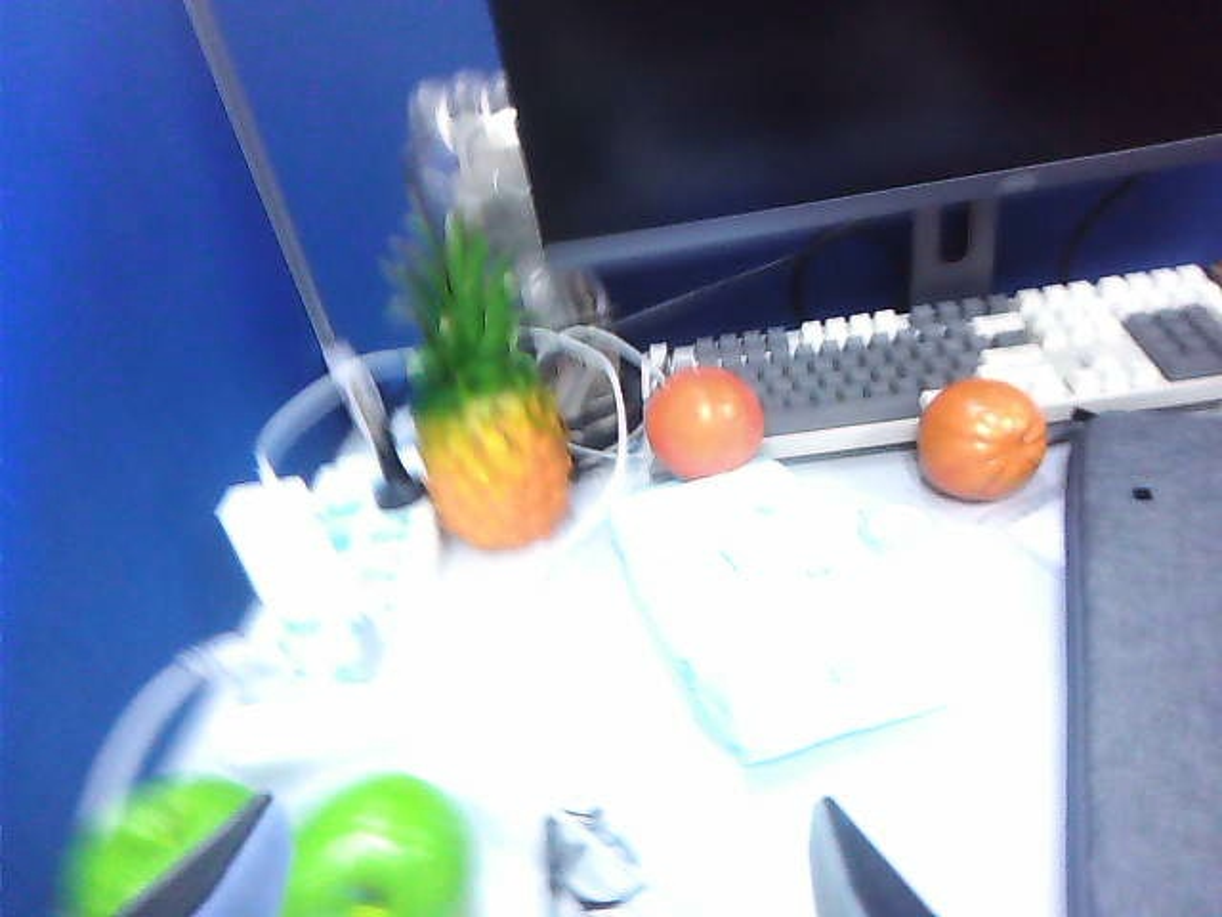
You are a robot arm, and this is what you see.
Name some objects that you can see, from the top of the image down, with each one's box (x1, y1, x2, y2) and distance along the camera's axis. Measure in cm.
- black computer monitor: [491, 0, 1222, 264], 52.6 cm
- pineapple: [403, 222, 571, 548], 54.1 cm
- white and gray keyboard: [642, 266, 1222, 458], 63.0 cm
- dark gray laptop sleeve: [1065, 413, 1222, 917], 48.9 cm
- white tissue pack: [613, 460, 980, 764], 44.1 cm
- green apple: [283, 774, 474, 917], 33.0 cm
- green apple: [65, 778, 252, 917], 33.9 cm

